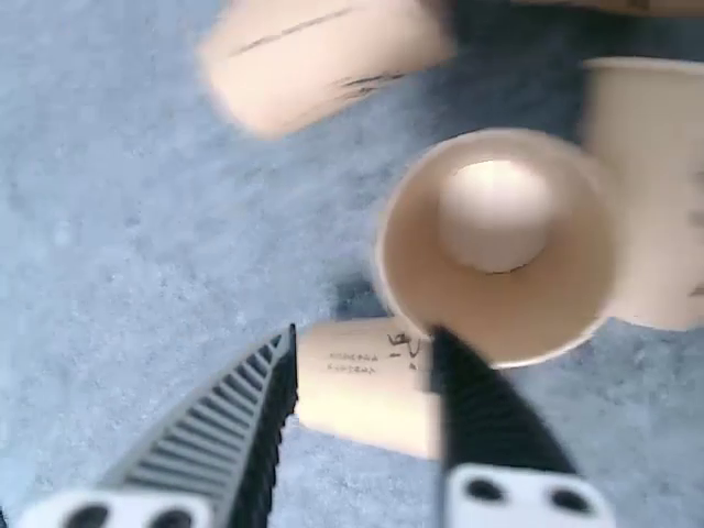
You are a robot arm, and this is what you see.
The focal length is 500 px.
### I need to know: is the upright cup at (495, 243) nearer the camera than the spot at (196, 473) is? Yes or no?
No

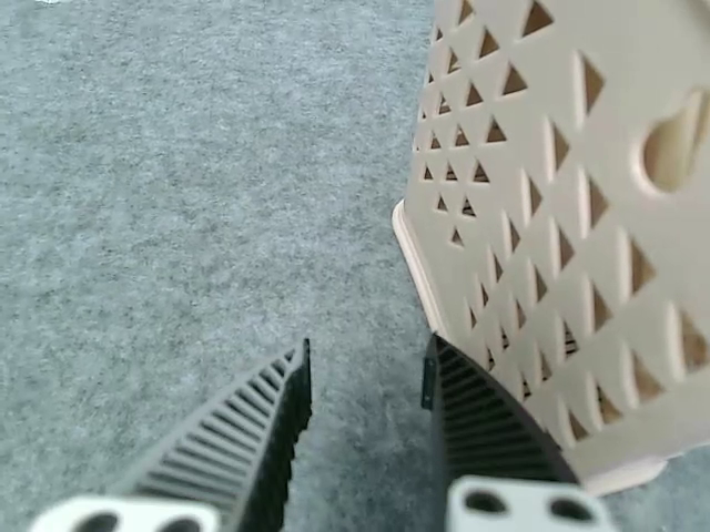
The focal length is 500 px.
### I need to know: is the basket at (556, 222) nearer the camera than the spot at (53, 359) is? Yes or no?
Yes

